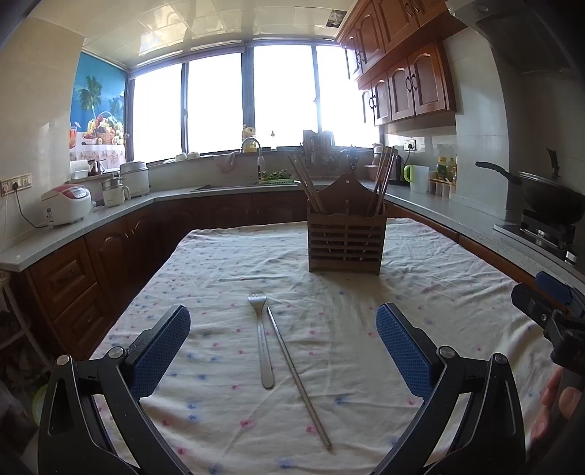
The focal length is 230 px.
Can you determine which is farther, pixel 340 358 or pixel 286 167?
pixel 286 167

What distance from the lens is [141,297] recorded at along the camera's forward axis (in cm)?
34.6

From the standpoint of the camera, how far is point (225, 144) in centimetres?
198.5

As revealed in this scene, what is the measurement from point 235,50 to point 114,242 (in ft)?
6.68

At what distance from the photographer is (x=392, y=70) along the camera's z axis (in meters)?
1.07

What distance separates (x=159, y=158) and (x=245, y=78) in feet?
3.88

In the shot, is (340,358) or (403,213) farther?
(403,213)

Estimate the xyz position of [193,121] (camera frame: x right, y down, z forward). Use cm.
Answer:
(-87.4, -117.8, 189.6)

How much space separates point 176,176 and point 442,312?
213.5 centimetres

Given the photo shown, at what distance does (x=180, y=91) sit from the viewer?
175.3 cm

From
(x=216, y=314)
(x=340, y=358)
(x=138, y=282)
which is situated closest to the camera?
(x=340, y=358)

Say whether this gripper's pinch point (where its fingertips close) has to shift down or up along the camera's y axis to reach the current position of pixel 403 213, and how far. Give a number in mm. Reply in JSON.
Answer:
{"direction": "up", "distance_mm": 148}

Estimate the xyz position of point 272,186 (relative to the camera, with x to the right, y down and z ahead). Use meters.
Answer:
(-0.058, -0.337, 1.390)

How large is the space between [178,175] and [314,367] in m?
2.06

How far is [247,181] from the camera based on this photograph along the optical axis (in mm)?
1886

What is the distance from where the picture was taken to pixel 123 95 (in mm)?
1582

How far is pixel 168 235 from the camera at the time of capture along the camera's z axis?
4.850 ft

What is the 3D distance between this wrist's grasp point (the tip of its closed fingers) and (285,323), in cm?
18.0

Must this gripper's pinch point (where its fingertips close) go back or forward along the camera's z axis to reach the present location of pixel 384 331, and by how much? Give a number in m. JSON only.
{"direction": "back", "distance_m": 0.035}

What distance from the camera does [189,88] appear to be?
69.73 inches

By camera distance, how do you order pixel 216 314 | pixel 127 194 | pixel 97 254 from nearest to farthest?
1. pixel 216 314
2. pixel 97 254
3. pixel 127 194

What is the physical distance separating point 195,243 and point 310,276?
14.18 inches

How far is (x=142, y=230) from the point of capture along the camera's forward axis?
1.25m

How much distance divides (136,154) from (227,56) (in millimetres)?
1400

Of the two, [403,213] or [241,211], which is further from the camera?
[241,211]

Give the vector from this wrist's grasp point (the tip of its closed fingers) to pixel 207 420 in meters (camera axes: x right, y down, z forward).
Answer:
(-0.068, 0.132, 0.020)

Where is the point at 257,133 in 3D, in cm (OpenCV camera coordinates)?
(-22.5, -99.0, 193.5)
